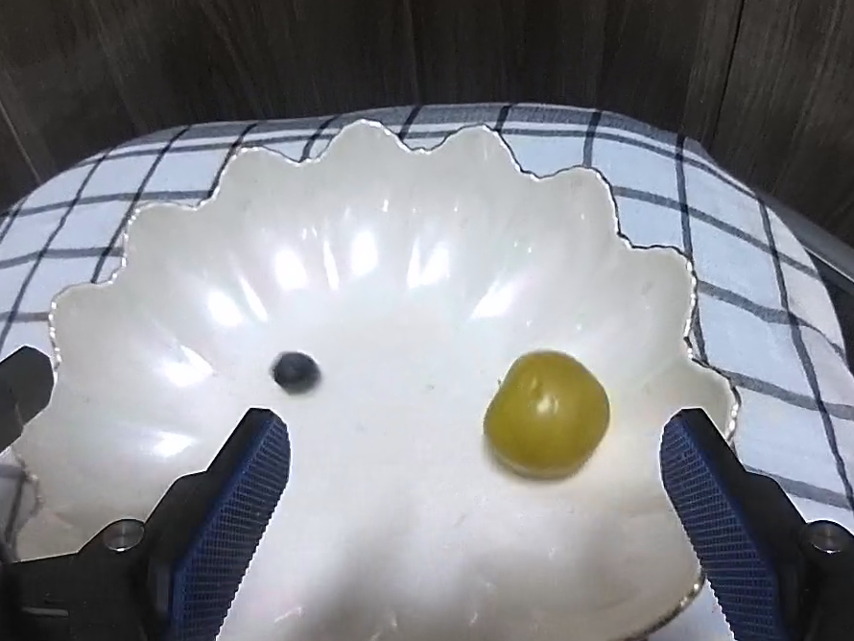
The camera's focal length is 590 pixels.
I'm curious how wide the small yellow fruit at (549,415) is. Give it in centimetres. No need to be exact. 4
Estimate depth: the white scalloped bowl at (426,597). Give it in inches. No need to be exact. 8
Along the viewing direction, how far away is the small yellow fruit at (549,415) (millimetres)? 200
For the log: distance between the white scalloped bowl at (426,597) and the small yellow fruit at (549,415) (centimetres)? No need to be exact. 9
